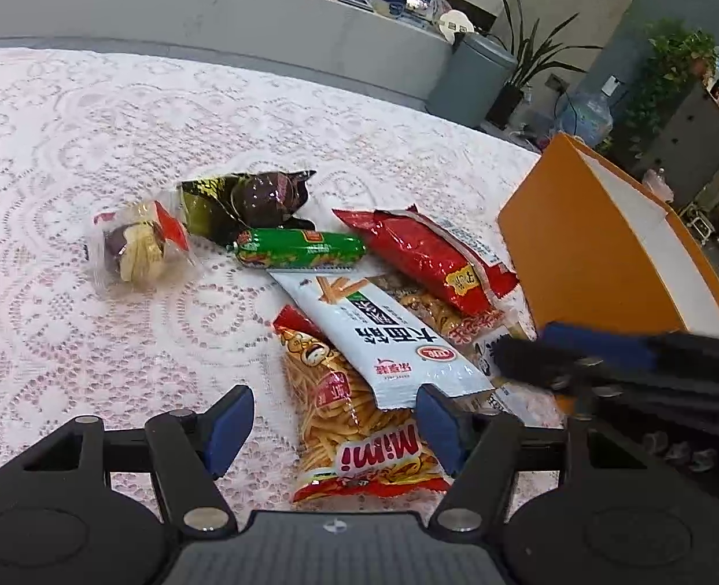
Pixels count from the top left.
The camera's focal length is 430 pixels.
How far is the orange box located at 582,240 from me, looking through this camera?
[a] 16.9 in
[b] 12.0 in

b

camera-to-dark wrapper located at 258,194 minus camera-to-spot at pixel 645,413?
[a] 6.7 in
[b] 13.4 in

a

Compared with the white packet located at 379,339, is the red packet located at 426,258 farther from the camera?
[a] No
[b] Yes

b

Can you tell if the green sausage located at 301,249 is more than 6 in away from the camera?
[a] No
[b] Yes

b

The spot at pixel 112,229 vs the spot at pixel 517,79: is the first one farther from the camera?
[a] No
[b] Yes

a

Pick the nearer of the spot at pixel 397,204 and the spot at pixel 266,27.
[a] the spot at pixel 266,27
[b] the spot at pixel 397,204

b

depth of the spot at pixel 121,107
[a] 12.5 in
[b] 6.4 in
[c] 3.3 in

a

